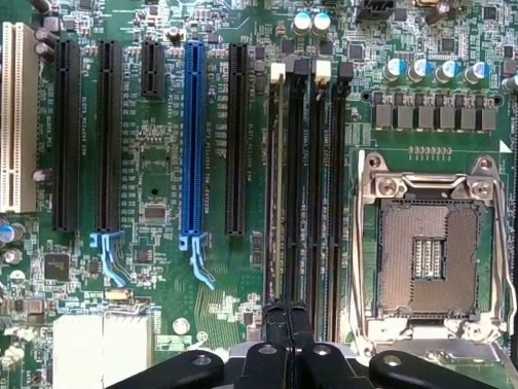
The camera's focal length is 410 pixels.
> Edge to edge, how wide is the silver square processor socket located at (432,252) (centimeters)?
About 4.8 cm.
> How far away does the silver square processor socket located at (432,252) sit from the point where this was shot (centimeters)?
About 19.9 cm.
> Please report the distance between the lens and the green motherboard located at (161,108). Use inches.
About 7.8 in.
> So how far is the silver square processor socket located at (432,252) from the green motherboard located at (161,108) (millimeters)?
About 150 mm.
